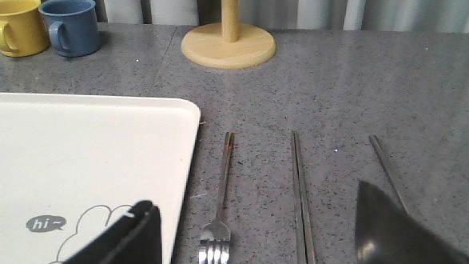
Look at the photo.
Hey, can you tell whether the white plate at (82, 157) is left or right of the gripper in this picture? left
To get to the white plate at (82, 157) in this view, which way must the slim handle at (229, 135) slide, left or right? left
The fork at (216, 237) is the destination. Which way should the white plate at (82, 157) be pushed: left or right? right
